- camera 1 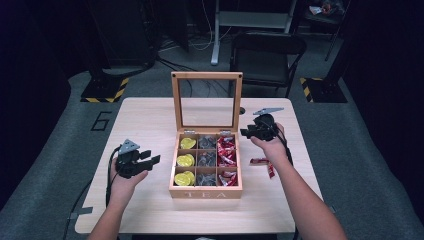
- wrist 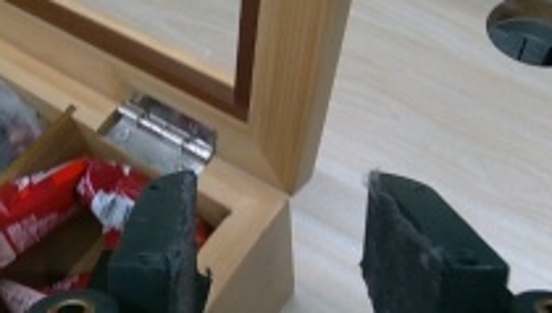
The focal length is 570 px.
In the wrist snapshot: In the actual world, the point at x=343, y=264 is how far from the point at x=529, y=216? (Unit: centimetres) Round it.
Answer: 8 cm
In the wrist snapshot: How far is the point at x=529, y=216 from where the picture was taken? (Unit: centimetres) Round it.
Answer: 24 cm
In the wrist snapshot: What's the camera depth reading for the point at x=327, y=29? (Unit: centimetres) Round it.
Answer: 13 cm
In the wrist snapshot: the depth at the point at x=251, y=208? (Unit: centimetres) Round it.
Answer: 16 cm
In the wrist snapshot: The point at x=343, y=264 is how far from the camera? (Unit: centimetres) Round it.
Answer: 23 cm
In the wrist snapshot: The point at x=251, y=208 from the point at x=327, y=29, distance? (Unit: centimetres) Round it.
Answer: 6 cm
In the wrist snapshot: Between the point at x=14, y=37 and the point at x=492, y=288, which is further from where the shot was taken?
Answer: the point at x=14, y=37
